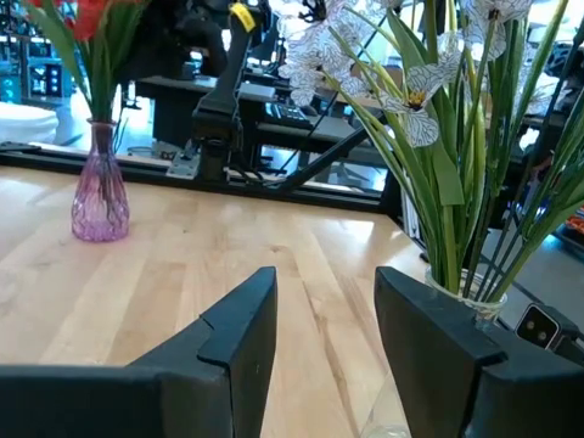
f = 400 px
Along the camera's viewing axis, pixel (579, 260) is 308.1 centimeters out.
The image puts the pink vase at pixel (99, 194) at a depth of 48.0 centimeters.
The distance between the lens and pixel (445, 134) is 19.6 centimeters.
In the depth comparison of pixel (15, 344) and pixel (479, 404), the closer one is pixel (479, 404).
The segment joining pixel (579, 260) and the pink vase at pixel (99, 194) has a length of 363.2 centimeters.
